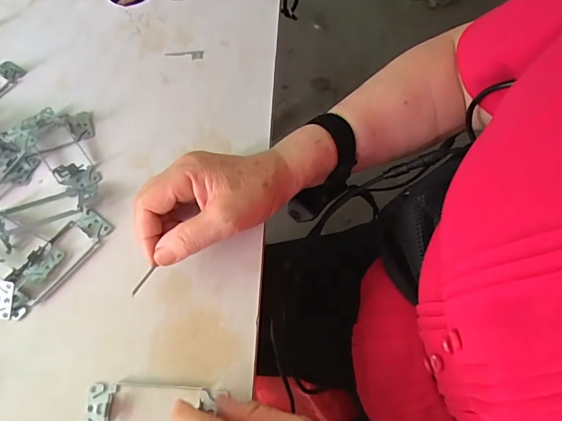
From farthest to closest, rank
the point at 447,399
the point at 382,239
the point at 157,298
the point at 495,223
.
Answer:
1. the point at 382,239
2. the point at 157,298
3. the point at 447,399
4. the point at 495,223

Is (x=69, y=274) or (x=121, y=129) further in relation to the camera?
(x=121, y=129)

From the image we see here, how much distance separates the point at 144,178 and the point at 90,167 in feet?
0.19

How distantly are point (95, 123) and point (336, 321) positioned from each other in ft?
1.10

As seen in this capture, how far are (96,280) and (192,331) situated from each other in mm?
96

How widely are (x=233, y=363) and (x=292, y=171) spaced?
15.8 centimetres

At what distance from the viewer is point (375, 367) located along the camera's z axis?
1.298ft

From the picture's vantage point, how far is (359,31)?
54.46 inches

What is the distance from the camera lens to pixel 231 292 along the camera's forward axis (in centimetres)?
34.3

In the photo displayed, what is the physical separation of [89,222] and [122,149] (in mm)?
82

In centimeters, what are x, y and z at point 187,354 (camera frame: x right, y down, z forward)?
(-7.5, 11.3, 32.2)

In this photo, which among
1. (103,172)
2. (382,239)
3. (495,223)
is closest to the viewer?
(495,223)

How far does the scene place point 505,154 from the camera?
0.26m

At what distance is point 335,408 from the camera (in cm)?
53.5

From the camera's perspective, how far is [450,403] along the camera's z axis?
11.85 inches

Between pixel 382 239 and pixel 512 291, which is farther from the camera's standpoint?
pixel 382 239

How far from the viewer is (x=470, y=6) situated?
1.47m

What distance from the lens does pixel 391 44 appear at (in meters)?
1.42

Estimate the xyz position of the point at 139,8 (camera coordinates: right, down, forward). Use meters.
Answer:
(-0.171, -0.244, 0.473)

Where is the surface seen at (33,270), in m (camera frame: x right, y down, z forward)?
(-0.213, 0.052, 0.340)

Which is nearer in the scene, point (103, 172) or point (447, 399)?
point (447, 399)

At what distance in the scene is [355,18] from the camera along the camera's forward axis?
1.38 meters

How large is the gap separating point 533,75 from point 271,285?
31.0cm
